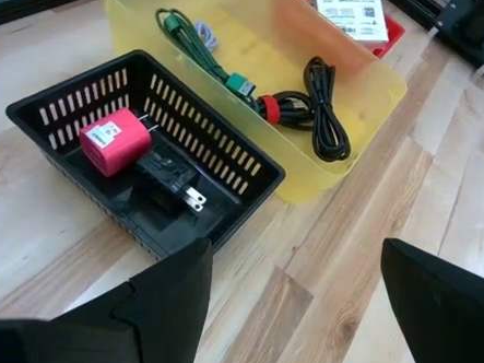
**Question:** In a Ken Burns effect going from the white labelled packet at pixel column 351, row 10 to the black plug, does the view drift right or left?
**Answer:** Left.

**Question:** Suppose the robot spins its wrist half a turn around the camera's viewing axis. Would the pink-red block at pixel column 113, row 145 then appear right or left of the white labelled packet at pixel column 351, row 10?
**Answer:** Right.

**Question:** If the image is revealed gradually from the bottom up, which of the black plug or the white labelled packet at pixel column 351, row 10 appears first?
**Answer:** The black plug.

**Question:** Which wording, farther from or closer to, turns 'the white labelled packet at pixel column 351, row 10 is ___ the lens than the black plug' into a correct statement?
**Answer:** Farther from.

**Question:** Suppose someone pokes the black plug so it slides right in the picture; does it go away from the centre or toward the centre of the frame?
**Answer:** Toward the centre.

